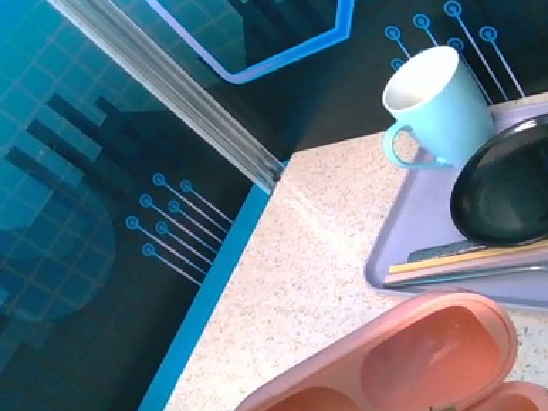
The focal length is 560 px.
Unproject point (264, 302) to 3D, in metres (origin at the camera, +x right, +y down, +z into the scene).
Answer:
(-0.011, 0.117, 0.673)

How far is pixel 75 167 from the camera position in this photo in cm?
73.2

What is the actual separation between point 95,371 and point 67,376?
0.117 ft

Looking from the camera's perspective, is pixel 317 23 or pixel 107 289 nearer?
pixel 317 23

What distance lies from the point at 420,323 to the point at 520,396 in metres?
0.022

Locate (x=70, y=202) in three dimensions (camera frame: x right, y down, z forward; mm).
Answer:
(-255, -3, 721)

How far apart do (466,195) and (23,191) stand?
510 mm

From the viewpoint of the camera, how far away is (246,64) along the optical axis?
738mm

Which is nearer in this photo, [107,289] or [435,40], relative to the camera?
[435,40]

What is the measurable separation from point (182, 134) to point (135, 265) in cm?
20.4

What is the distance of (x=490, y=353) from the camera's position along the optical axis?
0.096 m

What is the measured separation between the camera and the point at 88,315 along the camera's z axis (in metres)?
0.718

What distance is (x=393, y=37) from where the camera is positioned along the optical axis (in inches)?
23.46

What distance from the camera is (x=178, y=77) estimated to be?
80.6 centimetres

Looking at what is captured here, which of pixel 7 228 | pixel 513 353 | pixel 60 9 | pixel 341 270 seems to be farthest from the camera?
pixel 60 9

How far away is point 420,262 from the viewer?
519 mm

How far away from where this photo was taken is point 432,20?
1.822ft

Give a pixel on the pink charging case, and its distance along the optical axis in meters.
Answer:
(432, 373), 0.099 meters
